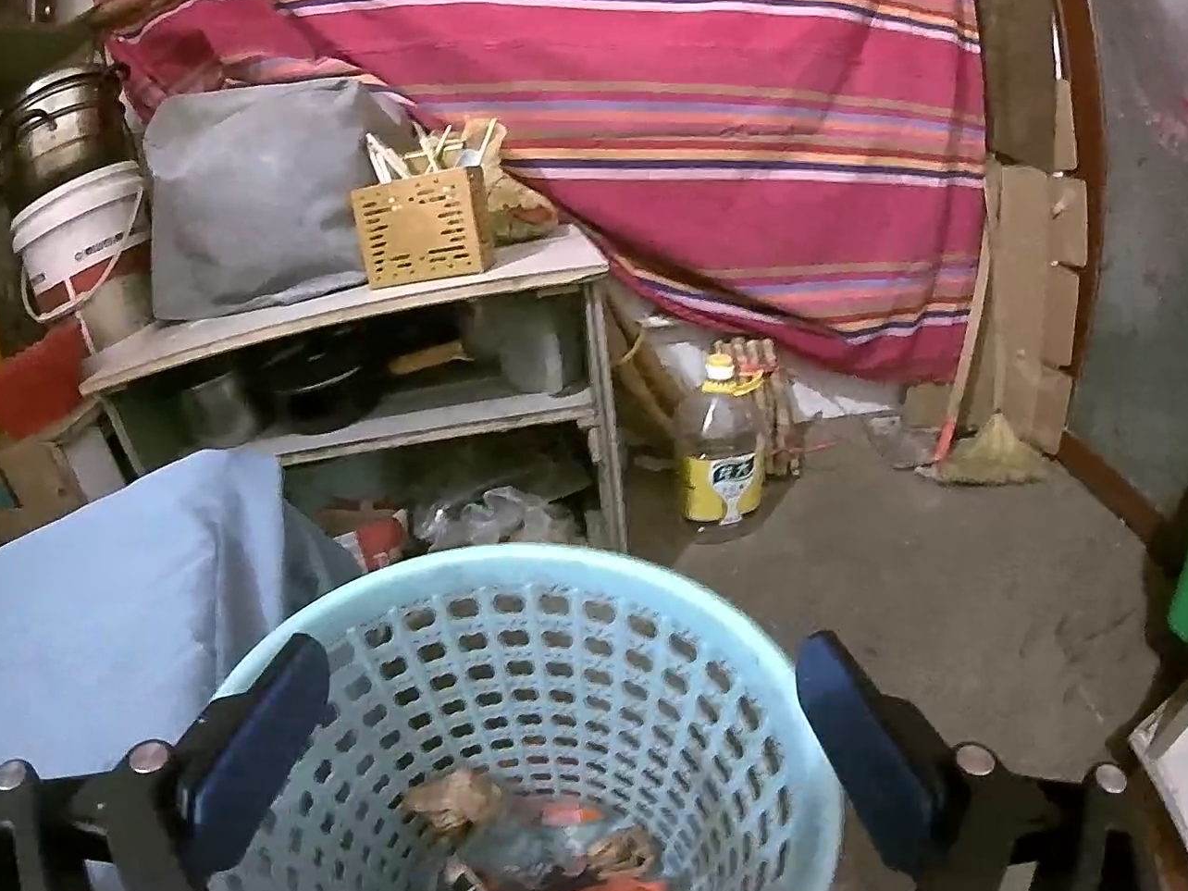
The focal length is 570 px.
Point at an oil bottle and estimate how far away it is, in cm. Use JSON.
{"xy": [719, 423], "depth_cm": 94.7}
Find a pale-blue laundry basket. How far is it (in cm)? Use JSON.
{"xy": [559, 669], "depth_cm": 30.9}
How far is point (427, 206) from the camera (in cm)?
60.6
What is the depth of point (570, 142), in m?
0.84
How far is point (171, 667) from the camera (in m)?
0.25
